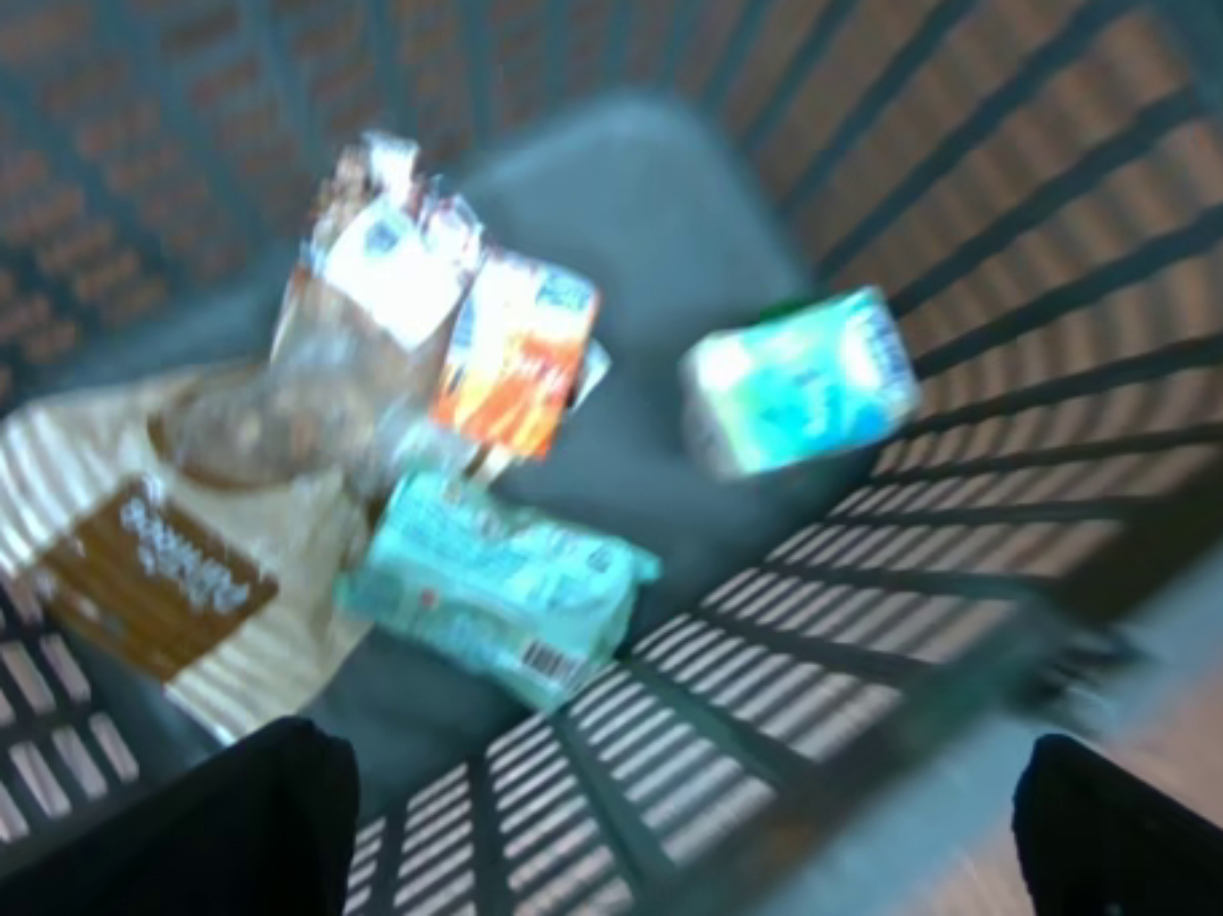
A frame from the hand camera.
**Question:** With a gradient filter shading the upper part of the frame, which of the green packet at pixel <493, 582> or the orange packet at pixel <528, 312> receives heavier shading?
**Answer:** the orange packet

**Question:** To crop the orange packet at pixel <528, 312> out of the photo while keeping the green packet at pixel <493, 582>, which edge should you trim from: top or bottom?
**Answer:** top

